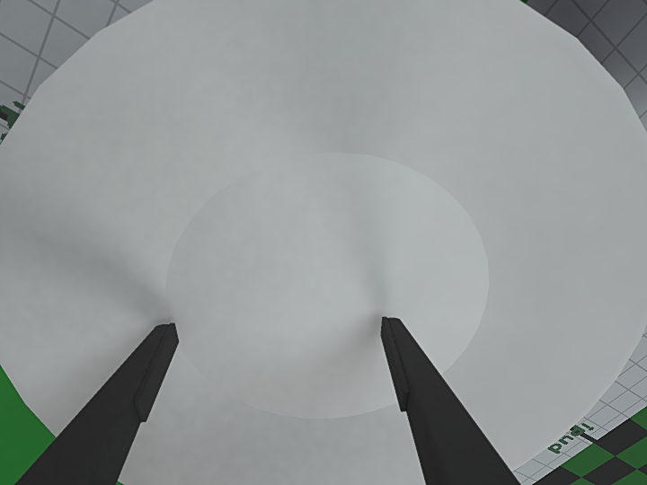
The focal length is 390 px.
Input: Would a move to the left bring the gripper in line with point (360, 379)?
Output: no
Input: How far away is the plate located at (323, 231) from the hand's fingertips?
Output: about 40 mm
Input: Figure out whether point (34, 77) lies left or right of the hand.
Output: left
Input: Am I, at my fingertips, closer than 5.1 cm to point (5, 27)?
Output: no
